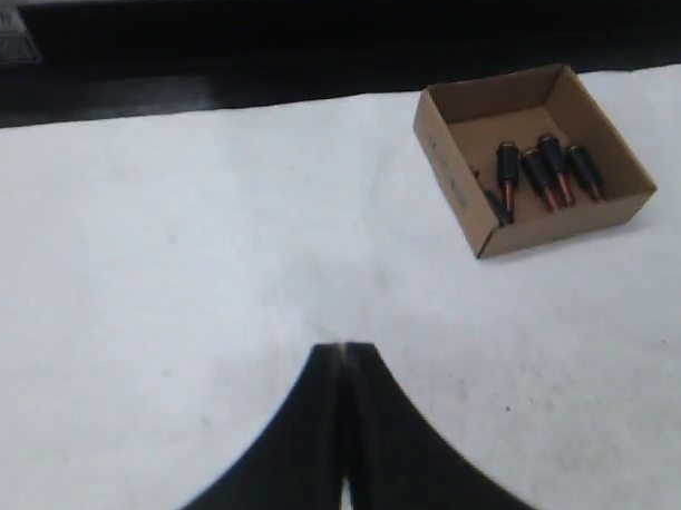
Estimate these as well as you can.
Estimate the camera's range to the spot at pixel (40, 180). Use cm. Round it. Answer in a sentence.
The depth of the spot at pixel (40, 180) is 52 cm.
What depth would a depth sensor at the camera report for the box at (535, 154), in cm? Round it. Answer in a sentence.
Seen from the camera, the box at (535, 154) lies at a depth of 58 cm.
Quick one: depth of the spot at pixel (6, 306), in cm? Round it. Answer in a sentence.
Relative to the camera, the spot at pixel (6, 306) sits at a depth of 44 cm.
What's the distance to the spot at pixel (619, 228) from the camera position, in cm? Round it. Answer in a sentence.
Judging by eye, the spot at pixel (619, 228) is 55 cm from the camera.
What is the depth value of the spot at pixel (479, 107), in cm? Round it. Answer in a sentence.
The distance from the camera to the spot at pixel (479, 107) is 62 cm.
